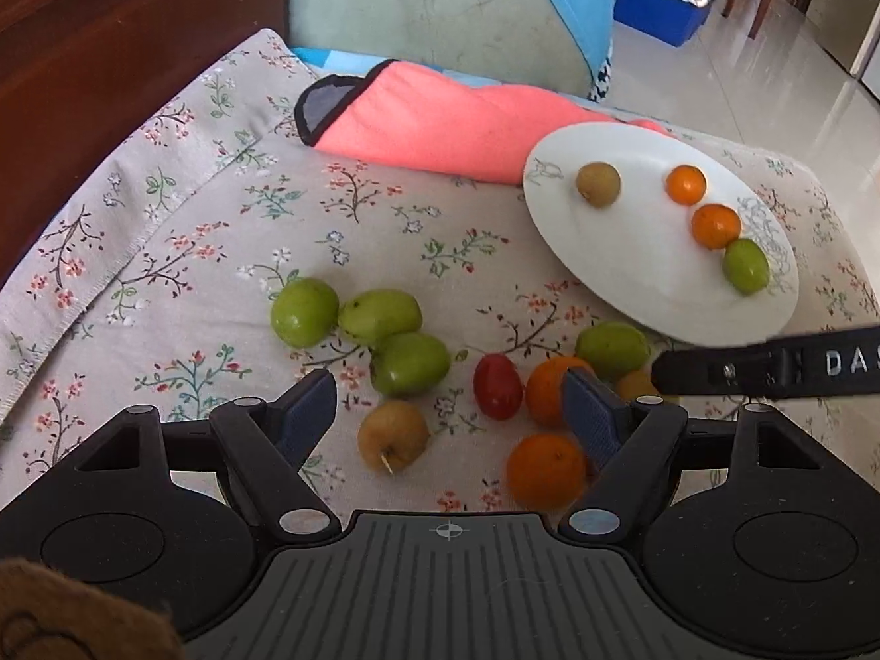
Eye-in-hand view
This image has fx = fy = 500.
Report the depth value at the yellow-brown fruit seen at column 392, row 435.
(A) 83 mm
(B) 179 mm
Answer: B
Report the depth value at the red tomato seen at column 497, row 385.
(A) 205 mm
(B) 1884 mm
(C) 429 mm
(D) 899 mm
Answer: A
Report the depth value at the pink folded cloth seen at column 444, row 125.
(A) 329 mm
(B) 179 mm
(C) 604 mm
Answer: A
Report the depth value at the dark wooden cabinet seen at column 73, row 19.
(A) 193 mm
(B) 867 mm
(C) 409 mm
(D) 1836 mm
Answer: A
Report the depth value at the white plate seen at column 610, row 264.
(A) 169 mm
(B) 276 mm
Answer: B
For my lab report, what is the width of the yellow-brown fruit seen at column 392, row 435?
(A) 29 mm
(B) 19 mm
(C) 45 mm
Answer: A
